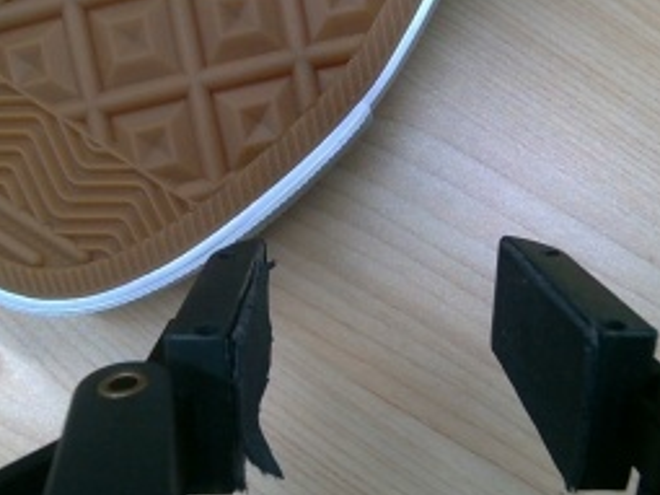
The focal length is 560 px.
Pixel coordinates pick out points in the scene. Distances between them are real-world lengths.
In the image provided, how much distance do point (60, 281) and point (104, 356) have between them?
0.034m

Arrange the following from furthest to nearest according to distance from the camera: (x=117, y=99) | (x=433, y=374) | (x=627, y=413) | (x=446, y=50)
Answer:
(x=446, y=50), (x=433, y=374), (x=117, y=99), (x=627, y=413)

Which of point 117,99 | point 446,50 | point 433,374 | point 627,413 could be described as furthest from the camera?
point 446,50

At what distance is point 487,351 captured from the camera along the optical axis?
0.161 m

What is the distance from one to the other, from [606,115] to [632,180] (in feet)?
0.075

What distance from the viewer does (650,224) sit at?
17.1cm

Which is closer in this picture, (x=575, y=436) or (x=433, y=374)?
(x=575, y=436)

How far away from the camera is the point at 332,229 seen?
0.169 meters

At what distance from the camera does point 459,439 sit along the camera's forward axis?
15.5 cm

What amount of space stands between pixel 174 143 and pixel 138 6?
3.2 centimetres

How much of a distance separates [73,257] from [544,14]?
0.541 ft

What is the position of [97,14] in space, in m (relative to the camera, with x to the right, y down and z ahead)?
(-0.052, -0.052, 0.126)

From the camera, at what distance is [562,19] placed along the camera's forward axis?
0.187 metres

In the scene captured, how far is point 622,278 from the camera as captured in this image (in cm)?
16.6

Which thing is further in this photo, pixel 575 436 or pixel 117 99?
pixel 117 99

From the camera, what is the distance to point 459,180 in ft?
0.568

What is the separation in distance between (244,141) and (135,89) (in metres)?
0.027

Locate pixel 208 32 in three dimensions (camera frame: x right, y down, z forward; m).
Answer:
(-0.027, -0.048, 0.126)

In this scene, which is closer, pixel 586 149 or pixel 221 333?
pixel 221 333

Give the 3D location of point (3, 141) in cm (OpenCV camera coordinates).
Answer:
(-7.5, -2.4, 12.9)

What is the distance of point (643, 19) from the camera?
18.7 centimetres

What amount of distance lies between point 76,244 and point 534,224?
0.127 meters

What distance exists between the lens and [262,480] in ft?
0.500
